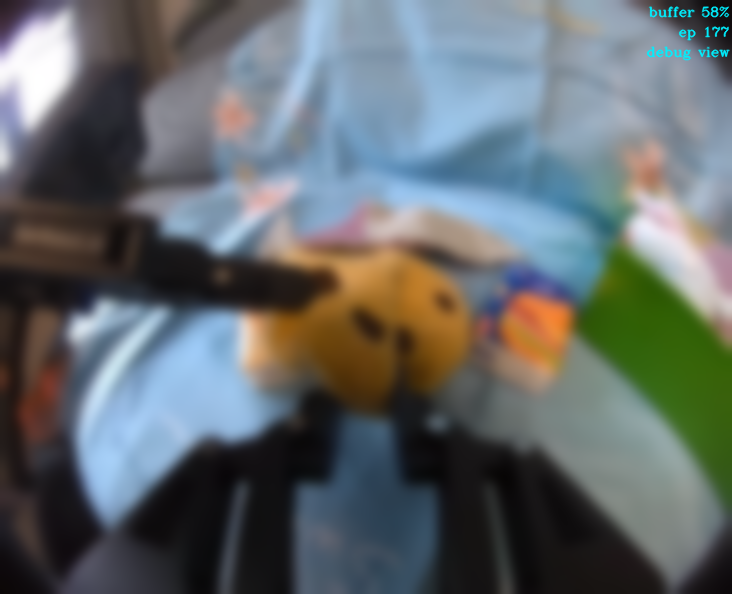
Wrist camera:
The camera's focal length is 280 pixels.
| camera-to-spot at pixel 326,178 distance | 15.3 inches |
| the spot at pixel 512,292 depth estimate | 5.9 inches |
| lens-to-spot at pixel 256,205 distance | 15.3 inches |
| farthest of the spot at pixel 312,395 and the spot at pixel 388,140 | the spot at pixel 388,140 |
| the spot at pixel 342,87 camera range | 11.6 inches |
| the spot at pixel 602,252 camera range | 7.3 inches |
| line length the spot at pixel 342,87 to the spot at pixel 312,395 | 14.7 inches |
